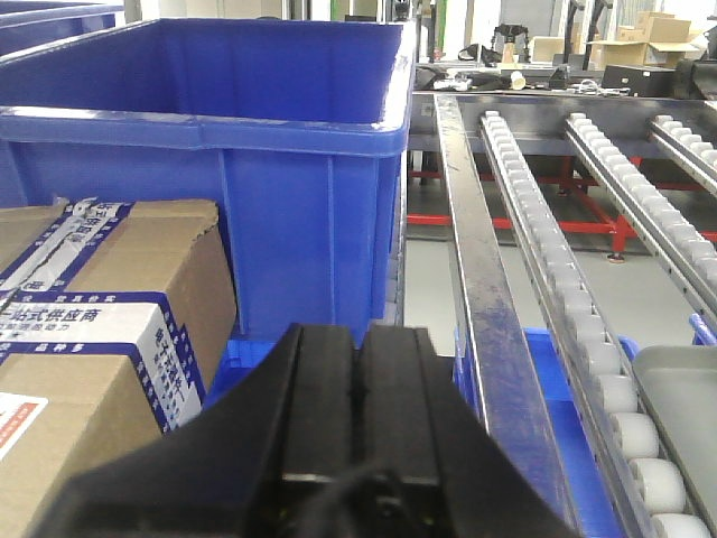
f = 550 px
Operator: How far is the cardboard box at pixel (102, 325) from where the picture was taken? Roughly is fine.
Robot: Roughly 10 in from the viewpoint.
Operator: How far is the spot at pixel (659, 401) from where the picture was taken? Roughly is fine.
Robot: Roughly 15 in from the viewpoint.
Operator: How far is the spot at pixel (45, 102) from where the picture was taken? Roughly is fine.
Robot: Roughly 18 in from the viewpoint.
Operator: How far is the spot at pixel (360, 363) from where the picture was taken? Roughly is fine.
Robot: Roughly 4 in from the viewpoint.
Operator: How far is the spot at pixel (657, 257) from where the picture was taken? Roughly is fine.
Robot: Roughly 25 in from the viewpoint.
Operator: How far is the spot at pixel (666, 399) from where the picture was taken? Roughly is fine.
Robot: Roughly 15 in from the viewpoint.
